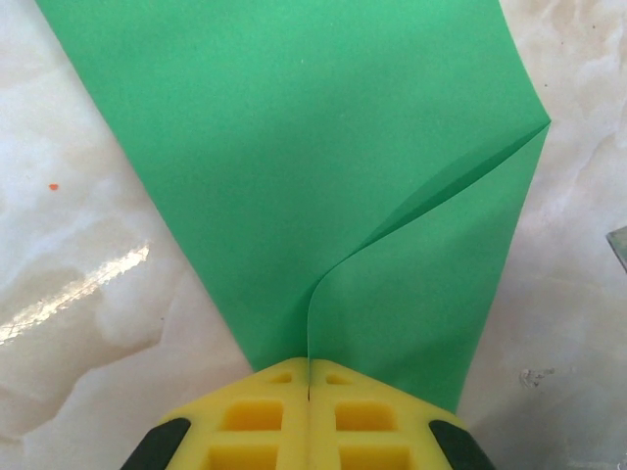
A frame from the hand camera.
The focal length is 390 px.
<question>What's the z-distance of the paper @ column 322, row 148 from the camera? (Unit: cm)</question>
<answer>9.0</answer>
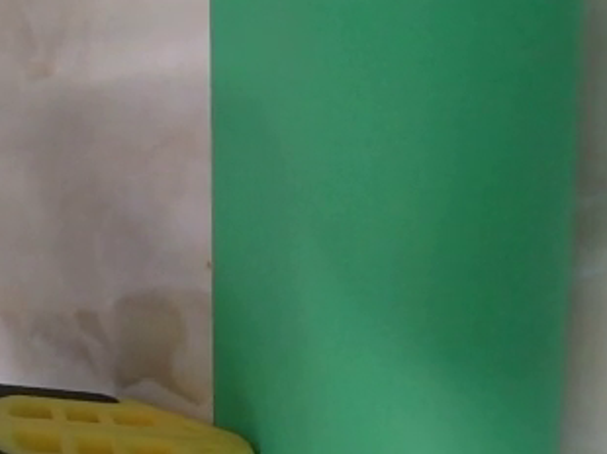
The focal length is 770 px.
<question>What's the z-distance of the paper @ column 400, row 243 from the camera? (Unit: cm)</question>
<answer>12.3</answer>
